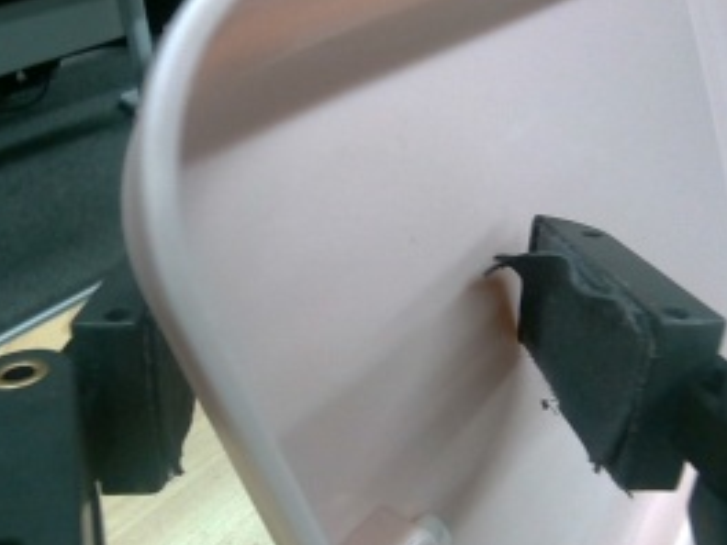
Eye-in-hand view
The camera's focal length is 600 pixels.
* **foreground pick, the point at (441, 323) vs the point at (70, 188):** point at (441, 323)
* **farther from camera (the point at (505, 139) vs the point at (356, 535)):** point at (505, 139)
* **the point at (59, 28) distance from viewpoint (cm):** 143.5
